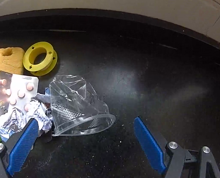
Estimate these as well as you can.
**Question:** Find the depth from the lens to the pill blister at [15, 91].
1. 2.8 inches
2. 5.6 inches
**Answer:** 2

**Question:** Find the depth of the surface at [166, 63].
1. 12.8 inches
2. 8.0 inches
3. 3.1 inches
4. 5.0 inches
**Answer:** 2

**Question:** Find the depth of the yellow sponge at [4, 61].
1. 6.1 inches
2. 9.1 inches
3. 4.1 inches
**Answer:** 1

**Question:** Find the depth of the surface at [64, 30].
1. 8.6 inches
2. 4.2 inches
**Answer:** 1

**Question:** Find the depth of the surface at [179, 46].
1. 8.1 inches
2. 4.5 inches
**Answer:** 1

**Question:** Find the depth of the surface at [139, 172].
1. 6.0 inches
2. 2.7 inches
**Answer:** 1

